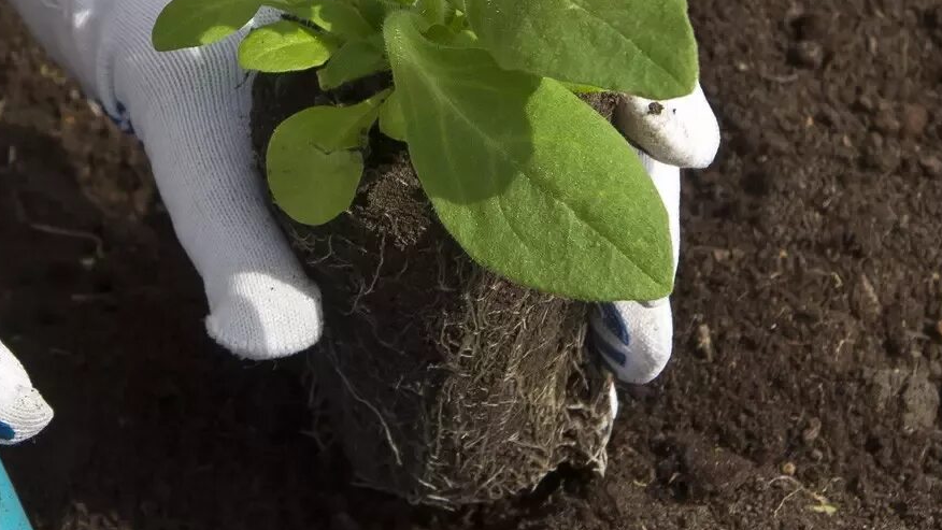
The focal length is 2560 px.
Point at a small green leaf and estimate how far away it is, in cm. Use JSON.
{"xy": [526, 173], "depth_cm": 42.2}
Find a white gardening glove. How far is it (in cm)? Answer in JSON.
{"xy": [205, 85], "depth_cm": 51.2}
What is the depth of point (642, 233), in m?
0.416
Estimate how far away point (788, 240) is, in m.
0.556
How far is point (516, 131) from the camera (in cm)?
42.2
